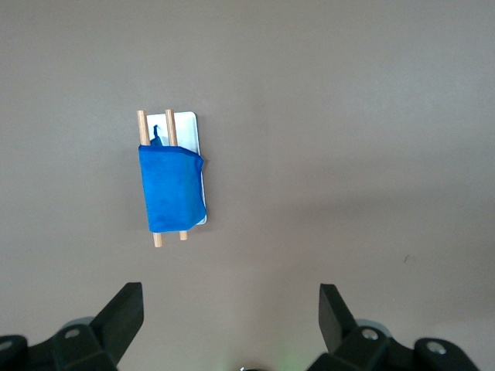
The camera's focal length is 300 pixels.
<question>In the direction the gripper is pointing, how far off is the cloth located at (171, 169)? Tell me briefly.</question>
<answer>37.1 centimetres.</answer>
<question>Is the cloth located at (171, 169) left or right of the robot hand? Tell me briefly.</question>
<answer>Looks like left.</answer>
<question>For the hand to aim right at the cloth located at (171, 169), up or down according to its camera? Tell me briefly.</question>
<answer>Up, in its own frame.</answer>
